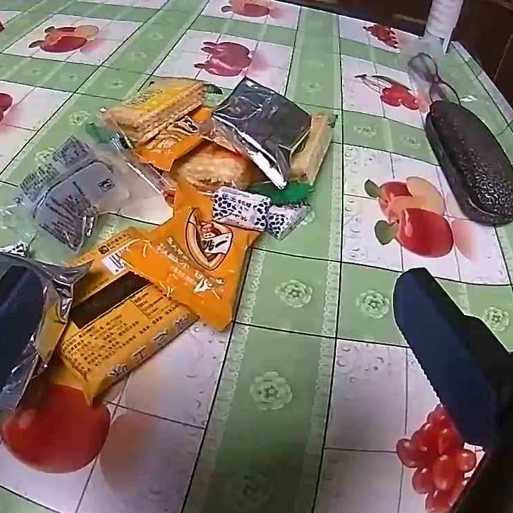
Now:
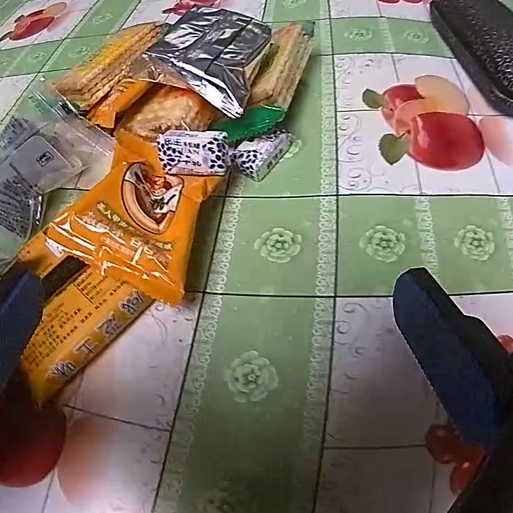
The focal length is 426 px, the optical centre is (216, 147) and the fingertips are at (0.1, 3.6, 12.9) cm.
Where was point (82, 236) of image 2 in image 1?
[154, 262]
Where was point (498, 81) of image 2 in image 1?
[473, 194]
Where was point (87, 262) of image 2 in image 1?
[152, 284]
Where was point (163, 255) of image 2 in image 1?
[217, 288]
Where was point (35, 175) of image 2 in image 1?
[94, 197]
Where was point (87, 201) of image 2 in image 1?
[160, 234]
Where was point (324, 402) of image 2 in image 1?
[325, 415]
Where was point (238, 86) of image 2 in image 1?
[285, 163]
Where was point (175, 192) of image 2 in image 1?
[226, 238]
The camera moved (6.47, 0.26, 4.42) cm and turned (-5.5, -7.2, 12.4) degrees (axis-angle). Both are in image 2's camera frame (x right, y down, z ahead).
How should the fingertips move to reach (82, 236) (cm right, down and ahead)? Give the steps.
Same point in image 1: (154, 262)
Lens distortion: small
With the camera's turn undone = (154, 262) rotated by (5.5, 7.2, -12.4) degrees = (229, 223)
Shift in x = 229 - 82 = 147 px
Pixels from centre = 229 - 216 = 13 px
Depth = (focal length * move right - pixels from centre * move ahead) / shift = (426 * 6.47 - 13 * 4.42) / 147 = (2756.22 - 57.46) / 147 = 2698.76 / 147 = 18.4 cm
Right of the camera ≈ -6.1 cm
Down from the camera ≈ 4.0 cm
Offset = (right, down, depth) - fingertips = (-6.1, 4.0, 18.4) - (0.1, 3.6, 12.9) = (-6.2, 0.4, 5.5) cm
Would closing now pinch that exact spot? no
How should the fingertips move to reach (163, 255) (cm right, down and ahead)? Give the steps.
Same point in image 1: (217, 288)
Lens distortion: small
With the camera's turn undone = (217, 288) rotated by (5.5, 7.2, -12.4) degrees = (295, 236)
Shift in x = 295 - 163 = 132 px
Pixels from centre = 295 - 216 = 79 px
Depth = (focal length * move right - pixels from centre * move ahead) / shift = (426 * 6.47 - 79 * 4.42) / 132 = (2756.22 - 349.18) / 132 = 2407.04 / 132 = 18.2 cm
Right of the camera ≈ -2.4 cm
Down from the camera ≈ 4.8 cm
Offset = (right, down, depth) - fingertips = (-2.4, 4.8, 18.2) - (0.1, 3.6, 12.9) = (-2.5, 1.2, 5.3) cm
Would closing now pinch that exact spot? no
